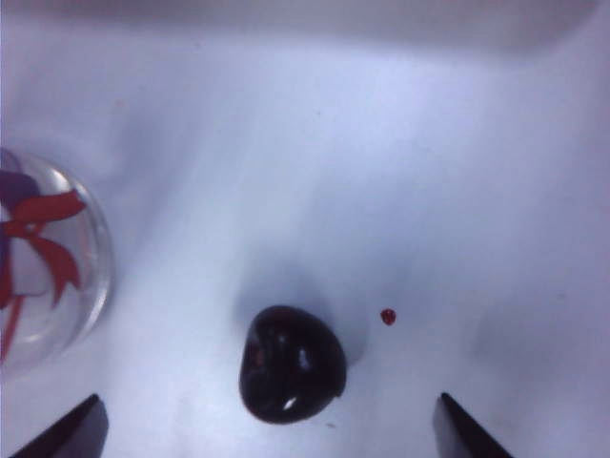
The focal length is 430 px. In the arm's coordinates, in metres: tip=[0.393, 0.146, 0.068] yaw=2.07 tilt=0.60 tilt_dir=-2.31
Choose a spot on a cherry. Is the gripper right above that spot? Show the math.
Cherry: pixel (293, 372)
Spot straight below the gripper: (289, 374)
Offset right in the picture ≈ 0.001 m
Offset up in the picture ≈ 0.000 m
Picture right, in the arm's axes = (cos(yaw), sin(yaw)) = (cos(2.07), sin(2.07)) = (-0.479, 0.878)
Picture up, in the arm's axes = (-sin(yaw), cos(yaw)) = (-0.878, -0.479)
Move = offset right * picture right + offset up * picture up = 0.001 * (-0.479, 0.878) + 0.000 * (-0.878, -0.479) = (0.000, 0.001) m
Goal = tip + move = (0.393, 0.146) + (0.000, 0.001) = (0.393, 0.147) m
Length of the move = sqrt(0.000^2 + 0.001^2) = 0.001 m
Lined up (within 0.02 m)? 0.001 < 0.02, so yes
